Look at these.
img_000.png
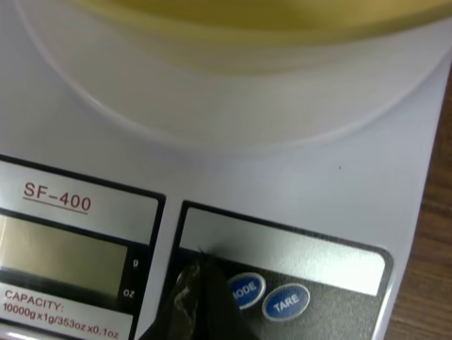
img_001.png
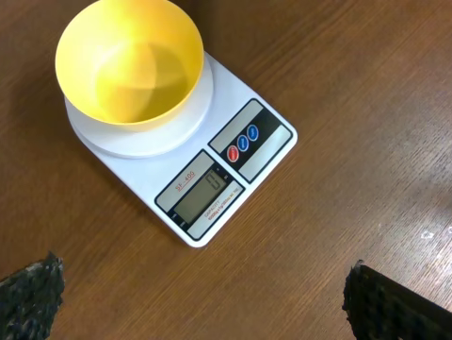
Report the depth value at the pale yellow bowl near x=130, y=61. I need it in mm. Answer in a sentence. It's about 288 millimetres away.
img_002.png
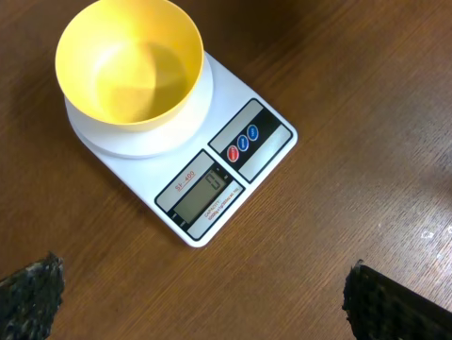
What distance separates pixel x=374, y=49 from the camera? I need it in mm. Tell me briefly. Looks like 354 millimetres.
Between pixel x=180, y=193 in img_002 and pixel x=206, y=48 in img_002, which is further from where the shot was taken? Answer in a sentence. I'd go with pixel x=206, y=48 in img_002.
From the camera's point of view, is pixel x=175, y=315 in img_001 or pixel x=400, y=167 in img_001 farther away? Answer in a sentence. That would be pixel x=400, y=167 in img_001.
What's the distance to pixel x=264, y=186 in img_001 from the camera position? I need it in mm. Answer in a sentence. Pixel x=264, y=186 in img_001 sits about 309 millimetres away.
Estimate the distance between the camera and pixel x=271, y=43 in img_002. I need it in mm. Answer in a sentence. Its depth is about 349 millimetres.
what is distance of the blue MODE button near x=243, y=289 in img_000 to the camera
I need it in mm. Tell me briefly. Close to 98 millimetres.
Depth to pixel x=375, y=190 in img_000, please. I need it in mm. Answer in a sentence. That's 98 millimetres.
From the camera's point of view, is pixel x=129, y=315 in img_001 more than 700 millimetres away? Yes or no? no
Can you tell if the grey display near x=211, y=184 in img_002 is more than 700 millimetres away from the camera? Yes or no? no
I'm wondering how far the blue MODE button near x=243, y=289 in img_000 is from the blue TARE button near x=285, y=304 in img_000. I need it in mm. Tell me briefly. Looks like 14 millimetres.
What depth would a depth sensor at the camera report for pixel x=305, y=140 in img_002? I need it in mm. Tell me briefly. Somewhere near 323 millimetres.
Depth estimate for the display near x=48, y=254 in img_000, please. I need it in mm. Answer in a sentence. It's about 97 millimetres away.
